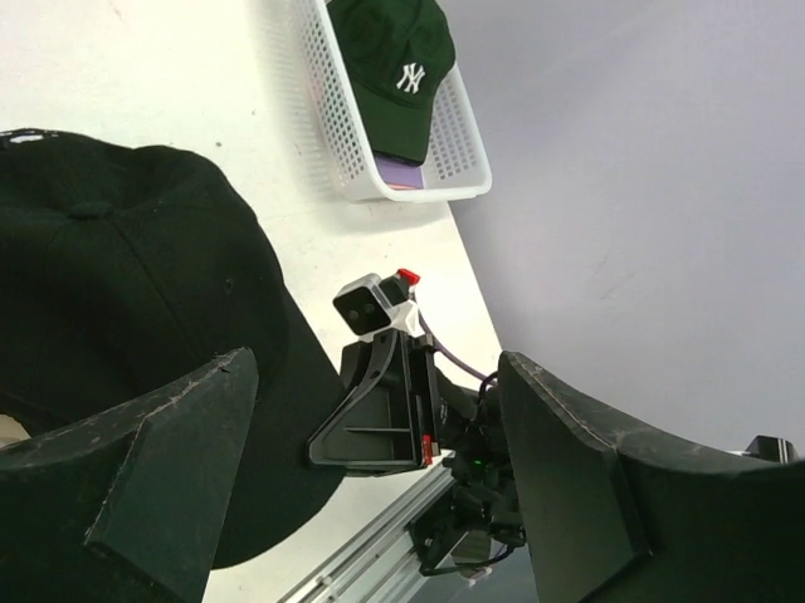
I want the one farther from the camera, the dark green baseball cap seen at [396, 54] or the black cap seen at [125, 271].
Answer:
The dark green baseball cap
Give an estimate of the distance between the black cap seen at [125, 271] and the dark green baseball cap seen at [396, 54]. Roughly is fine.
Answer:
20 in
